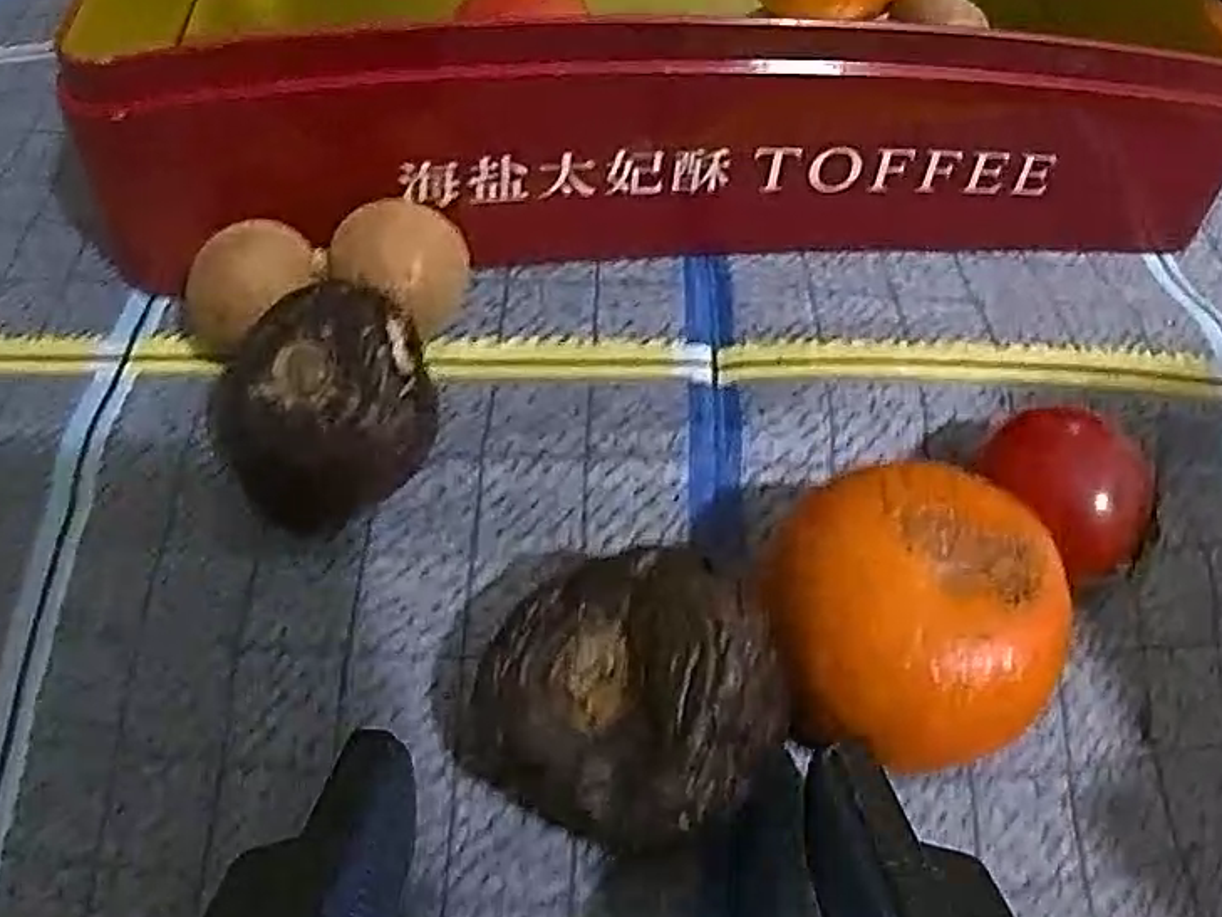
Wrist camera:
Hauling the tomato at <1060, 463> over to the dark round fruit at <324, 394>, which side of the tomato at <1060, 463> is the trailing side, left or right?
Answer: Right.
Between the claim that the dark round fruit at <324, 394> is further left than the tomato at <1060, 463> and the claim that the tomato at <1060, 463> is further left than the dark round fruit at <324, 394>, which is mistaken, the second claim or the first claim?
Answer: The second claim.
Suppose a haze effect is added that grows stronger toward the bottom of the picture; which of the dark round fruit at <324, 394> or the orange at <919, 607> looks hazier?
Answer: The orange.
